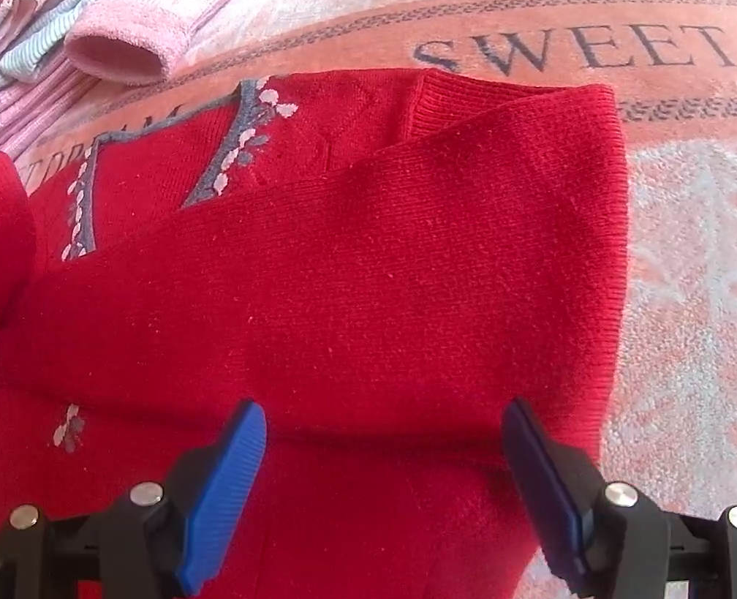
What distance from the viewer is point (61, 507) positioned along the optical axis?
0.182 m

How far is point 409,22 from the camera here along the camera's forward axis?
0.238 m

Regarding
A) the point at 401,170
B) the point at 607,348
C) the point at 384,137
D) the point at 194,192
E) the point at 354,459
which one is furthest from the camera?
the point at 194,192

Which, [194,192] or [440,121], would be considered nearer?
[440,121]

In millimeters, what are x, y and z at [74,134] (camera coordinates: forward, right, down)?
(357, -297, -163)

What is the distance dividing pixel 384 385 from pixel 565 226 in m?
0.082

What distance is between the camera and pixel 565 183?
0.478ft

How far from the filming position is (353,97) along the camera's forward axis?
21.2 centimetres

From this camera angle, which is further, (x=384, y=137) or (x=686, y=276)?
(x=384, y=137)

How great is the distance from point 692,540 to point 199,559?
0.096 meters

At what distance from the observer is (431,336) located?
0.481ft

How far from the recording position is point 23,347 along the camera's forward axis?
0.239m

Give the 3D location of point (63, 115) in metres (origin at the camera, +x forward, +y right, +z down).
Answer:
(0.399, -0.356, -0.211)

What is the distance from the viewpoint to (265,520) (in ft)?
0.478

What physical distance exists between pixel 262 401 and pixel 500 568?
0.332 feet

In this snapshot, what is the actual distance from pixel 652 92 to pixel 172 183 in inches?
10.43

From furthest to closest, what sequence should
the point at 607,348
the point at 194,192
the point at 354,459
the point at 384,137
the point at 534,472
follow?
1. the point at 194,192
2. the point at 384,137
3. the point at 354,459
4. the point at 607,348
5. the point at 534,472

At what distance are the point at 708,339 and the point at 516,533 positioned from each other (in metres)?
0.091

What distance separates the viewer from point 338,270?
169 mm

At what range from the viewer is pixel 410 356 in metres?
0.146

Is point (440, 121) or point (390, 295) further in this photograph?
point (440, 121)

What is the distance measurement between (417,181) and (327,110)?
81mm

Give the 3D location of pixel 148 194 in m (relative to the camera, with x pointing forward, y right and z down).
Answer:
(0.253, -0.139, -0.065)
